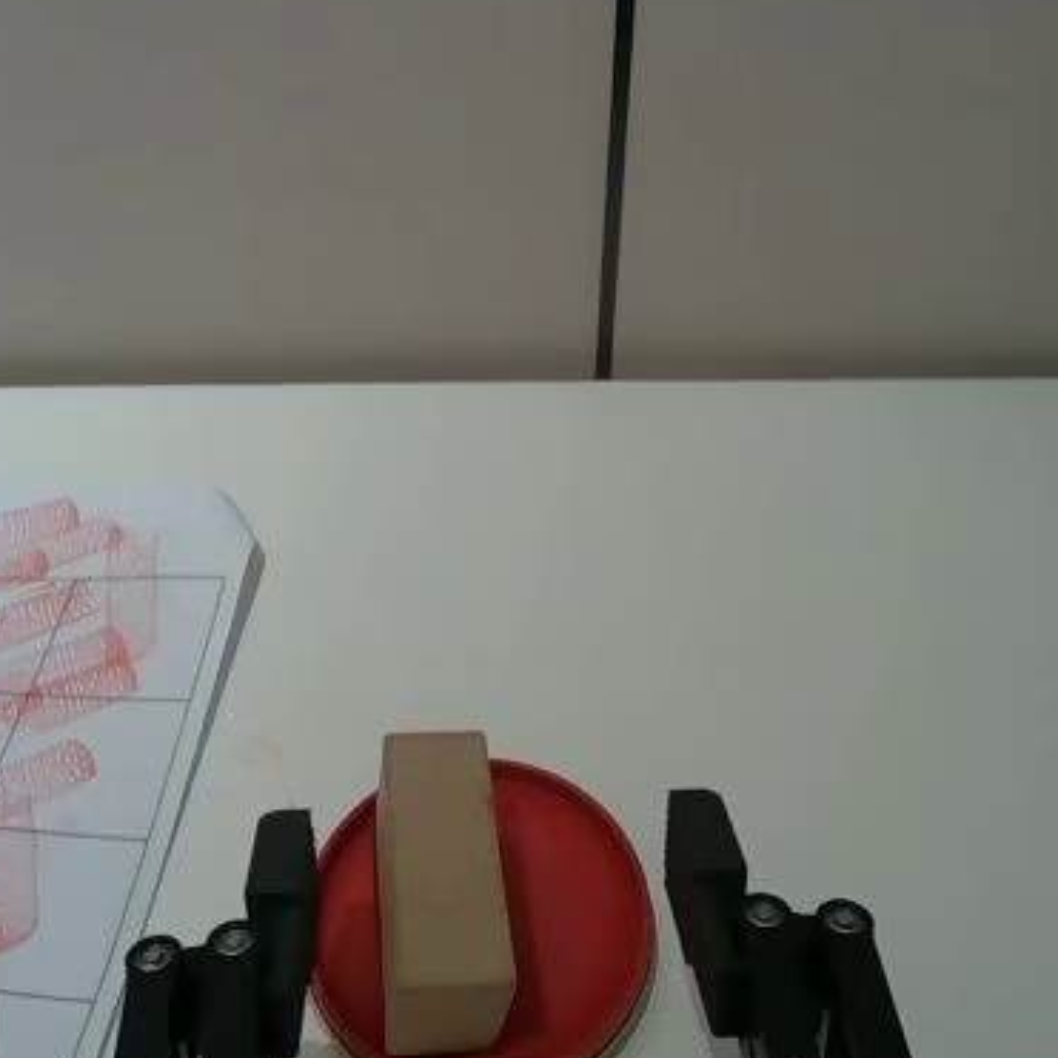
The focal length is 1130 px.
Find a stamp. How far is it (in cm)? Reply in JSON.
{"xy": [440, 879], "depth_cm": 18.4}
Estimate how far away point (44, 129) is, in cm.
27.7
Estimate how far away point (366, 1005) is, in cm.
20.2
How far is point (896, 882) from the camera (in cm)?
22.3
